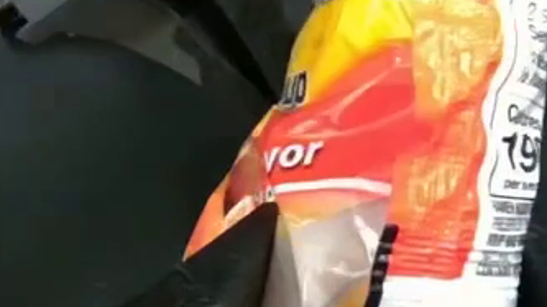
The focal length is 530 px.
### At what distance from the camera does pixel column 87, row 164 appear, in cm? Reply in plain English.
I'd say 22.2cm.

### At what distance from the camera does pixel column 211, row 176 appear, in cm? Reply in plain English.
I'd say 18.5cm.

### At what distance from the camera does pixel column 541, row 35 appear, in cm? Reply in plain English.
I'd say 7.6cm.

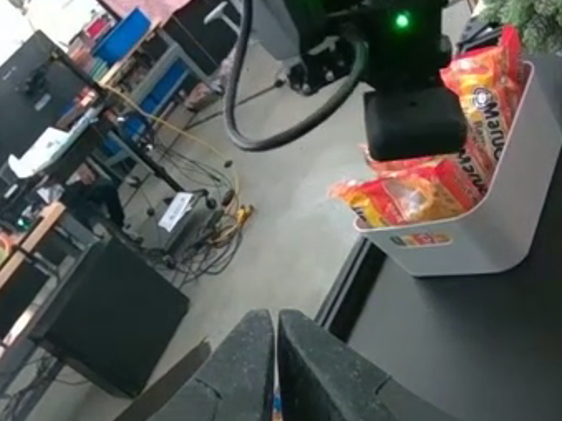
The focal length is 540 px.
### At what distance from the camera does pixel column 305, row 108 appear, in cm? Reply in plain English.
I'd say 363.3cm.

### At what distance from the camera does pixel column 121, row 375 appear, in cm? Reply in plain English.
I'd say 251.5cm.

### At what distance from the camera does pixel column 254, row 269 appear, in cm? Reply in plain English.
I'd say 264.4cm.

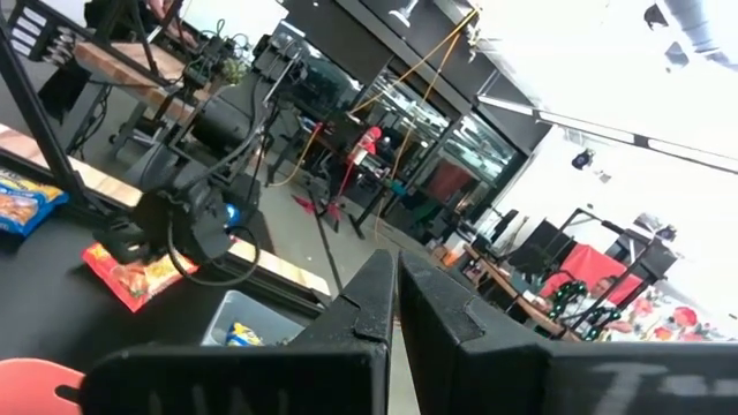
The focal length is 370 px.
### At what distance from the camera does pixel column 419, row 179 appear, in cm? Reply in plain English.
I'd say 490.4cm.

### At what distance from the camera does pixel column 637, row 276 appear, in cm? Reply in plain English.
I'd say 354.3cm.

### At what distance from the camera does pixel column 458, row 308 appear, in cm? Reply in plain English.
I'd say 7.1cm.

